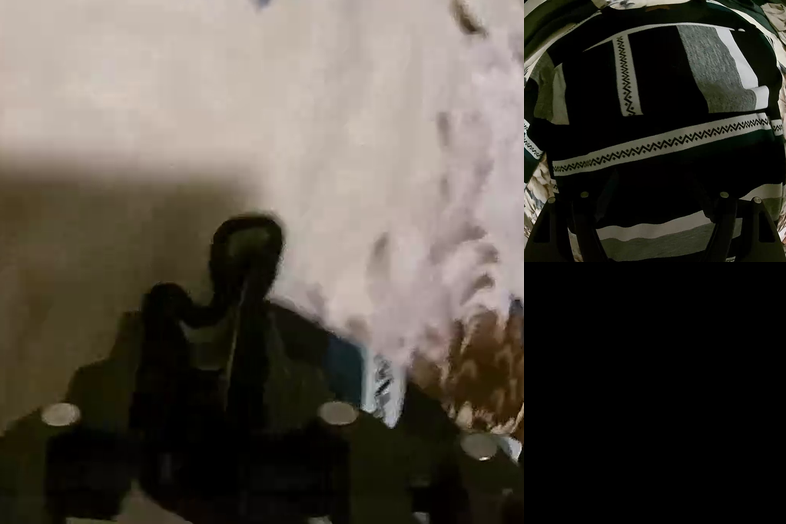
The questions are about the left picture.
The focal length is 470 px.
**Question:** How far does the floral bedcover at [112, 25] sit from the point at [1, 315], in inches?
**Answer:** 3.8

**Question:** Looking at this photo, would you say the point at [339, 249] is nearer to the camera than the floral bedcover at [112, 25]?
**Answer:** nope

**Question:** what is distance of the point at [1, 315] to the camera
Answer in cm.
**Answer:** 11.8

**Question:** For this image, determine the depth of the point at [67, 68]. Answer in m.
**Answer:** 0.126

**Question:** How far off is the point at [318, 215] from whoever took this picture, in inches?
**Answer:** 6.8

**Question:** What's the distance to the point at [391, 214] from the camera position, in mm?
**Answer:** 193

